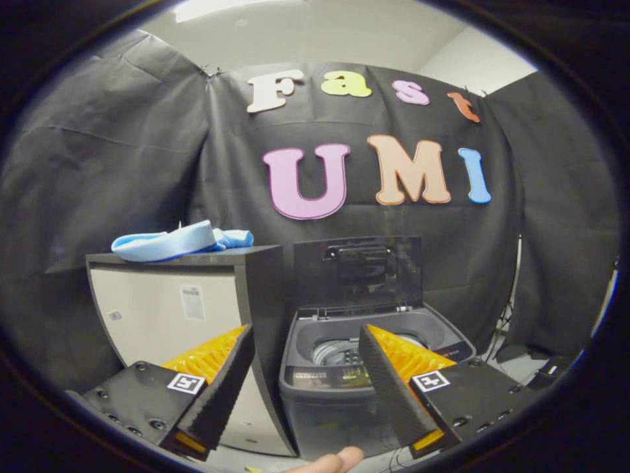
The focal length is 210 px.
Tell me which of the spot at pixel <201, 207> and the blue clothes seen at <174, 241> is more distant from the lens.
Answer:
spot at pixel <201, 207>
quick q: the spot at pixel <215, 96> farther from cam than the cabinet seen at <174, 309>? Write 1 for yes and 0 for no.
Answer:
1
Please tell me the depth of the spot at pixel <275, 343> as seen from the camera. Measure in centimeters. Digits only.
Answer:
35.5
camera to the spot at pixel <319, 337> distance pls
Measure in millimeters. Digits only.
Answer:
493
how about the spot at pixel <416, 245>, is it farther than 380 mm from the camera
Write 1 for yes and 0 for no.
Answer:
1
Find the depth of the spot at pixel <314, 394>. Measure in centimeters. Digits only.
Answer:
24.5
